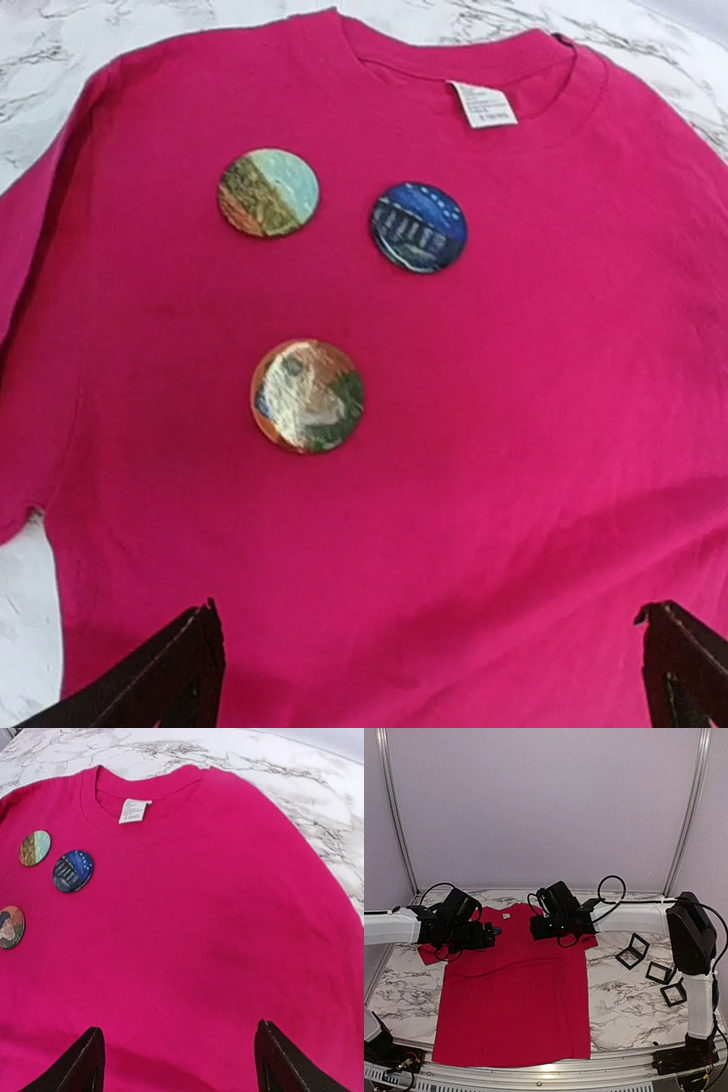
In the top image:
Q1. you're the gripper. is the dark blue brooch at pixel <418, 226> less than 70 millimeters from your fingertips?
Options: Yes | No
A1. No

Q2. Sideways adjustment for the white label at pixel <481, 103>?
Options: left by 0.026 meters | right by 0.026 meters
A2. right by 0.026 meters

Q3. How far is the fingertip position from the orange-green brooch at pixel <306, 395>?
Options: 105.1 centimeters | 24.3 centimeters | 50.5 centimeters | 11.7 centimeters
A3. 11.7 centimeters

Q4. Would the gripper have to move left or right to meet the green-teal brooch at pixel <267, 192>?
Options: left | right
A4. left

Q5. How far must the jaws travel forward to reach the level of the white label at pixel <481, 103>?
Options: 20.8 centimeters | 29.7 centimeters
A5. 20.8 centimeters

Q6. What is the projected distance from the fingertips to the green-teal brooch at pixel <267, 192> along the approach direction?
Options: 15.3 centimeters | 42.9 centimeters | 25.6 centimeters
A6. 15.3 centimeters

